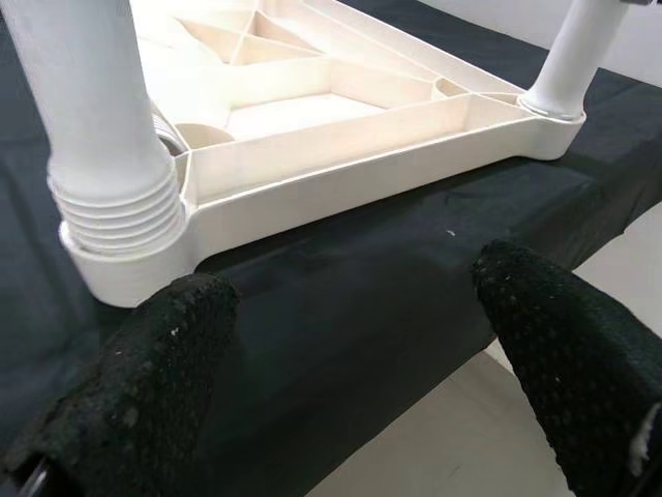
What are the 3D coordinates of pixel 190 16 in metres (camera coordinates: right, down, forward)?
(-0.152, -0.244, 0.440)

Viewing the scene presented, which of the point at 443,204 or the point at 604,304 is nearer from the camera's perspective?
the point at 604,304

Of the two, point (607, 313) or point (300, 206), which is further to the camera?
point (300, 206)

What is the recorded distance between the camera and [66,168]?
0.16m

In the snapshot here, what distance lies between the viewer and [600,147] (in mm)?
414

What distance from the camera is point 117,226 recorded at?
0.18m

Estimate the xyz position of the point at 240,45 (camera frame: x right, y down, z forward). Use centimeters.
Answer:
(-9.5, -20.3, 42.0)

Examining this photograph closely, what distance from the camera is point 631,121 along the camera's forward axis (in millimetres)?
475

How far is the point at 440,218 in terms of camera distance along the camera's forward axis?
0.970 feet

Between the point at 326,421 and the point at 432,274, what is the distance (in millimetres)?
106

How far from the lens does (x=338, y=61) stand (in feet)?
1.31

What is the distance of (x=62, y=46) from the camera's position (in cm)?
13.2

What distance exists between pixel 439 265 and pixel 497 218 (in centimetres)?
7.3

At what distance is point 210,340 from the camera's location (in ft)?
0.28

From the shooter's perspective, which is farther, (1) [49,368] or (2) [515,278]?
(1) [49,368]

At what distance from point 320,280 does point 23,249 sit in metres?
0.17

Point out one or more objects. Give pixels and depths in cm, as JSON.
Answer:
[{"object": "corner socket", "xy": [123, 264], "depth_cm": 19.7}]

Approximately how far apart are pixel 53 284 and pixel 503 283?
9.09 inches
